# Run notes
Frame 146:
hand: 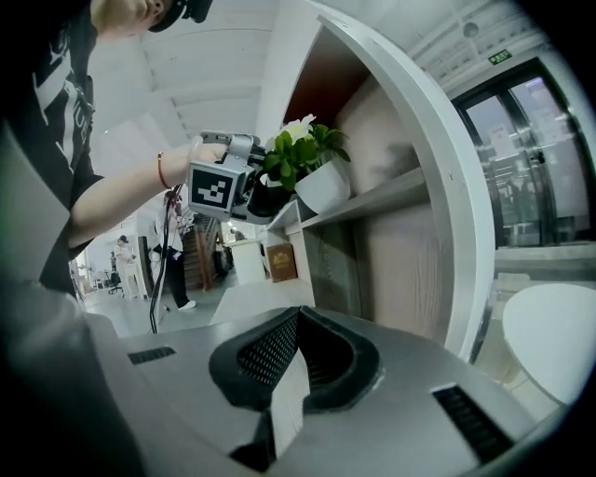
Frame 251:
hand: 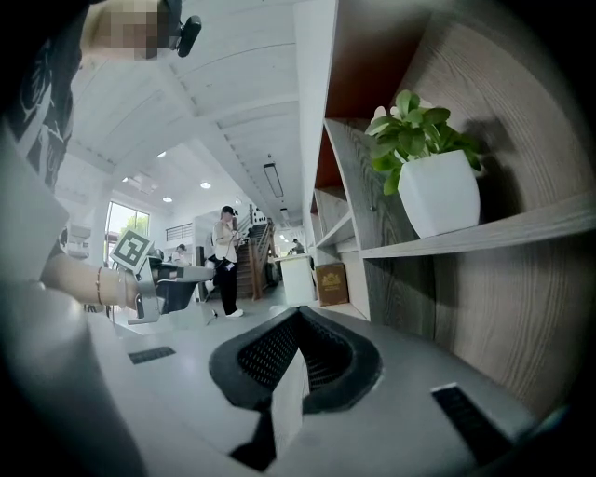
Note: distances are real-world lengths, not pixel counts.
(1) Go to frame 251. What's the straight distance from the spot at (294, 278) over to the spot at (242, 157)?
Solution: The distance is about 224 cm.
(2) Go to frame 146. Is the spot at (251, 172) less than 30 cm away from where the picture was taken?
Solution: Yes.
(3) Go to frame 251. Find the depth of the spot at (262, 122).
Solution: That's 161 cm.
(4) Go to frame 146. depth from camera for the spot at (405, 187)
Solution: Its depth is about 9 cm.
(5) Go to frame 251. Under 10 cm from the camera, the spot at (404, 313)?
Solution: No.
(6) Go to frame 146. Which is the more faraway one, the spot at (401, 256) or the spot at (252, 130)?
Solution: the spot at (252, 130)
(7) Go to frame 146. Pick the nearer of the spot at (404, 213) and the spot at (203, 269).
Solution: Looks like the spot at (404, 213).
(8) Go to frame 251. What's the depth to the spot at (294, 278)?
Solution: Approximately 145 cm.
